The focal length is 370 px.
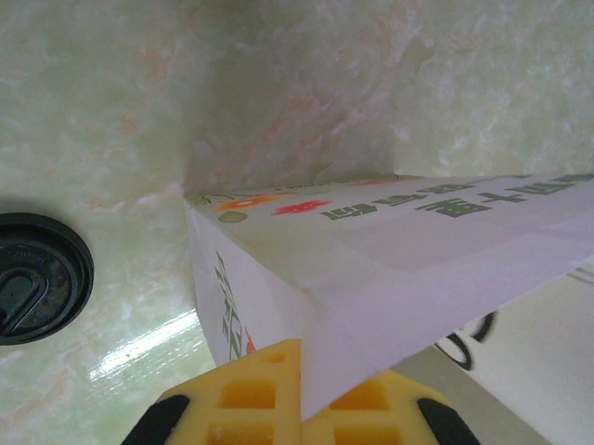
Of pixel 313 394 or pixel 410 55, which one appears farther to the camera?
pixel 410 55

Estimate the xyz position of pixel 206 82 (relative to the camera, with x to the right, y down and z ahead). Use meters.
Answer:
(-0.071, -0.111, 0.286)

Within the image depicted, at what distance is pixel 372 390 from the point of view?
6.9 centimetres

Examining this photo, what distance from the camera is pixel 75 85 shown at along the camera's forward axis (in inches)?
9.95

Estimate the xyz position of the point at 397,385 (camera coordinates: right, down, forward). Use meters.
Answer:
(0.019, 0.030, 0.068)

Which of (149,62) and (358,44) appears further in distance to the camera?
(358,44)

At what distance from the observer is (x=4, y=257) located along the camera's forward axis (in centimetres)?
22.8

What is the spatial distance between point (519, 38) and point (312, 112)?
0.271m

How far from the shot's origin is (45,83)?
0.246 m

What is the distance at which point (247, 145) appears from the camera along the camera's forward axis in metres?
0.308

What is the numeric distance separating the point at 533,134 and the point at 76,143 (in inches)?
19.13

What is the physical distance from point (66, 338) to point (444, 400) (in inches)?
11.95

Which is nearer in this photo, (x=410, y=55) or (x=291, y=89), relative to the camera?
(x=291, y=89)

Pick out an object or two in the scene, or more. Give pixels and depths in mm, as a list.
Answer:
- loose black lid [37, 278]: 238 mm

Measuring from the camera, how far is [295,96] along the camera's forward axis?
0.316 meters

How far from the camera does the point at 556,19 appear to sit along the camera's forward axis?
0.422m

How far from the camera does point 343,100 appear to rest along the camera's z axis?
0.335 meters
